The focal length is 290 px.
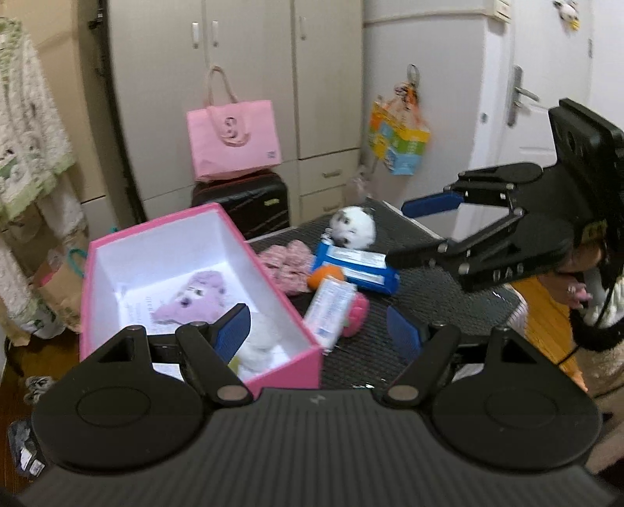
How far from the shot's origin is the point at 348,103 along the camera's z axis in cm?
123.8

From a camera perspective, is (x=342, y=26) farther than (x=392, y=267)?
Yes

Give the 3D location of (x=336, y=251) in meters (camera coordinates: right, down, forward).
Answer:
(0.033, 0.015, 0.457)

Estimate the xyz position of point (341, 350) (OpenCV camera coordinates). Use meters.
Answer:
(0.031, 0.131, 0.334)

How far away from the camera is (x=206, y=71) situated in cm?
87.1

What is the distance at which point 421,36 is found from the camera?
0.82m

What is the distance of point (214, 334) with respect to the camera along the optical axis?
0.358ft

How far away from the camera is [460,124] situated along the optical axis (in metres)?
0.82

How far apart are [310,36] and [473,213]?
956 millimetres

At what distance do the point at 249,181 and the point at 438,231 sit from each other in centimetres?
74.3

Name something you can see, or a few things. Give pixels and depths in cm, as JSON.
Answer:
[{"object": "pink cardboard box", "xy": [291, 369], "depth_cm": 20.4}, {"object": "lilac plush toy", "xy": [195, 300], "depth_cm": 33.7}]

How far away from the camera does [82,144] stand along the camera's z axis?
82.7 centimetres

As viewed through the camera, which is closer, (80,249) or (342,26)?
(80,249)

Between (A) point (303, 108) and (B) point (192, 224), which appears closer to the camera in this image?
(B) point (192, 224)

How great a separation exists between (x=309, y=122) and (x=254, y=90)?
11.56 inches

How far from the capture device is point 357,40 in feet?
3.51

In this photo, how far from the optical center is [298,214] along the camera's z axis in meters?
1.43

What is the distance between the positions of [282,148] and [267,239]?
0.79 metres
